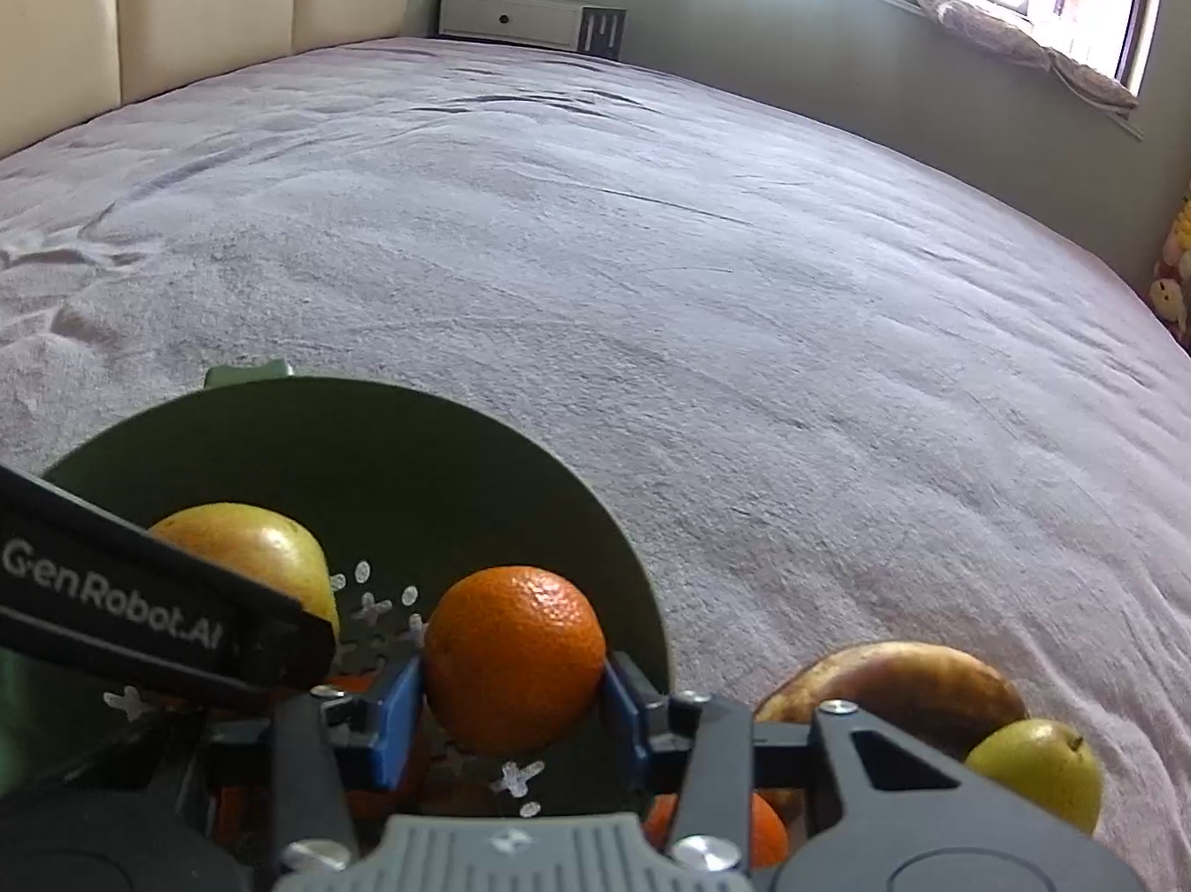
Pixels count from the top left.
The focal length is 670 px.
What sign is the browned banana's horizontal offset from centre if leftward counts as positive, negative or positive?
A) negative B) positive
-> A
Which direction, left or right in the image, do you nudge the browned banana to move it nearer the small dimpled orange mandarin seen at 514,657?
A) right B) left
-> B
